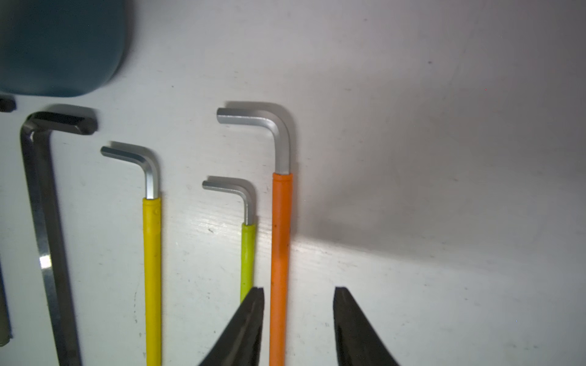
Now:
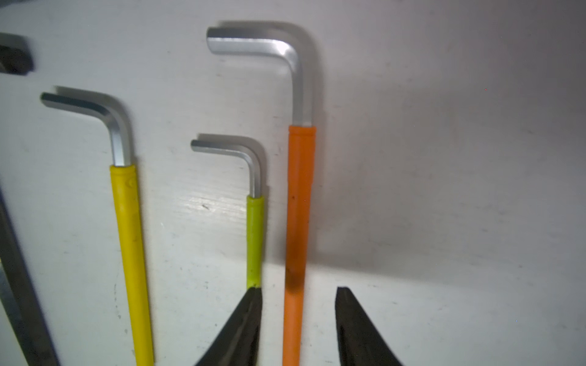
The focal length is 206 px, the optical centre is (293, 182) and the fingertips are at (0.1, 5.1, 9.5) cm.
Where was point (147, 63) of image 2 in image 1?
[175, 127]
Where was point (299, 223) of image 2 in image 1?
[281, 246]
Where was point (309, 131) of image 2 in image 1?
[287, 177]
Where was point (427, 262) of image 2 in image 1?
[388, 281]
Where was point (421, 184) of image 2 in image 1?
[376, 216]
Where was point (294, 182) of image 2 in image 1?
[276, 214]
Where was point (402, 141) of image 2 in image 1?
[358, 184]
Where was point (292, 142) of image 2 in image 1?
[274, 185]
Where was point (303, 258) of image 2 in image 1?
[286, 275]
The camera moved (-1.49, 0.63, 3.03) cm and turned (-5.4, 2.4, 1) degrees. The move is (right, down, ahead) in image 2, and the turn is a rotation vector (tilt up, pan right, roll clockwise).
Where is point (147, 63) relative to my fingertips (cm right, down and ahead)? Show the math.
In image 1: (175, 127)
Lens distortion: small
Without the rotation = (175, 127) rotated by (5.4, -2.4, -1) degrees = (158, 106)
Disparity in y = 106 - 63 = 43 px
Pixels from centre = 106 - 182 = -76 px
Depth = (focal length * move down - pixels from centre * move ahead) / disparity = (206 * 0.63 - (-76) * 3.03) / 43 = (129.78 - (-230.28)) / 43 = 360.06 / 43 = 8.4 cm
Right of the camera: about -5.9 cm
Down from the camera: about -4.5 cm
From the fingertips = (right, down, depth) - fingertips = (-5.9, -4.5, 8.4) - (0.1, 5.1, 9.5) = (-6.0, -9.6, -1.1) cm
If I closed now, would that point be between the fingertips? no
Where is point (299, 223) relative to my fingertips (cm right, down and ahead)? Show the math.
In image 1: (281, 246)
Lens distortion: small
Without the rotation = (281, 246) rotated by (5.4, -2.4, -1) degrees = (274, 226)
Disparity in x = 274 - 299 = -25 px
Pixels from centre = 274 - 293 = -19 px
Depth = (focal length * move right - pixels from centre * move ahead) / disparity = (206 * (-1.49) - (-19) * 3.03) / (-25) = (-306.94 - (-57.57)) / (-25) = -249.37 / (-25) = 10.0 cm
Right of the camera = (x - centre x) * depth / focal length = (299 - 293) * 10.0 / 206 = 0.3 cm
Down from the camera = (y - centre y) * depth / focal length = (223 - 182) * 10.0 / 206 = 2.0 cm
From the fingertips = (right, down, depth) - fingertips = (0.3, 2.0, 10.0) - (0.1, 5.1, 9.5) = (0.2, -3.1, 0.5) cm
If I closed now, would that point be between the fingertips? no
